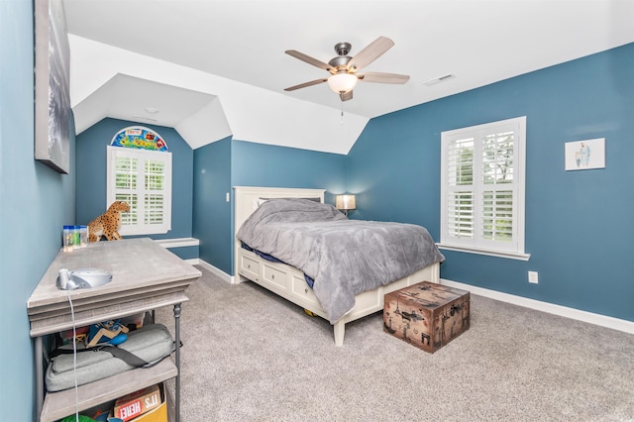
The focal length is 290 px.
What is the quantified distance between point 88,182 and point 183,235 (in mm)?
1563

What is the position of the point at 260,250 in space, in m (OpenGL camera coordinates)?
(-0.66, -0.45, -3.35)

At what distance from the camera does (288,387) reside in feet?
5.90

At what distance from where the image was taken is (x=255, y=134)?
13.6ft

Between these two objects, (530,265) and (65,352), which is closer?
(65,352)

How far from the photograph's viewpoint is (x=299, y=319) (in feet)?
9.20

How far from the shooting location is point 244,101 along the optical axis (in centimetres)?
370

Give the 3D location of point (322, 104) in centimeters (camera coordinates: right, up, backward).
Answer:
(8, 159, -434)

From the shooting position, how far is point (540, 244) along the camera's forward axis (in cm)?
309

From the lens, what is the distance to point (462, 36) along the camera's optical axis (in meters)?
2.50

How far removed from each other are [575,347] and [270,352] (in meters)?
2.39

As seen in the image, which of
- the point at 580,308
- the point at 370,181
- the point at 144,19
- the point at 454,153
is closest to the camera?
the point at 144,19

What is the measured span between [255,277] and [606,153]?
3.81 metres

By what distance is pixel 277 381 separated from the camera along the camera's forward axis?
1.86 m

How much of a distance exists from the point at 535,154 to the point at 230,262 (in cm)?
388

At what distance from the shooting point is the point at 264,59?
295cm

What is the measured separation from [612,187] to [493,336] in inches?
69.7

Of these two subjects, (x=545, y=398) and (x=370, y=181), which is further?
(x=370, y=181)

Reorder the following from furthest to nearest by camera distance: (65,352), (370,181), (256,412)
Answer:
(370,181)
(256,412)
(65,352)

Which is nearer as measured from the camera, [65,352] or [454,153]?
[65,352]

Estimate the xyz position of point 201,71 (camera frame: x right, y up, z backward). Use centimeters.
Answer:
(-130, 156, -326)

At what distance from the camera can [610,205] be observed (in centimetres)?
268

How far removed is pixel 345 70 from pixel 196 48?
4.76ft
